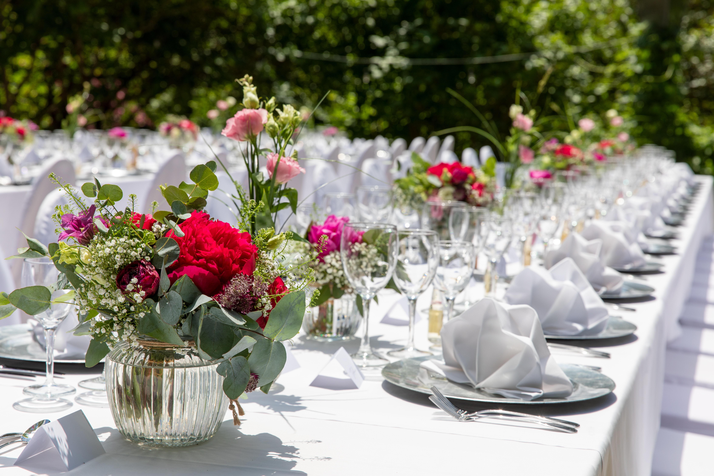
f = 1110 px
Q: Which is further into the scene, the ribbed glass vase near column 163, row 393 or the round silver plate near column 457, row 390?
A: round silver plate
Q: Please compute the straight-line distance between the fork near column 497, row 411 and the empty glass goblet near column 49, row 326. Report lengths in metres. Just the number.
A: 0.60
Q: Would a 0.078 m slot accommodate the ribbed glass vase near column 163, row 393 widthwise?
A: no
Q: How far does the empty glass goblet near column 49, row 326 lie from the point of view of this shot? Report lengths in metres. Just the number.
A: 1.46
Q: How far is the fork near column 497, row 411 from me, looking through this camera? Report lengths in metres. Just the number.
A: 1.47
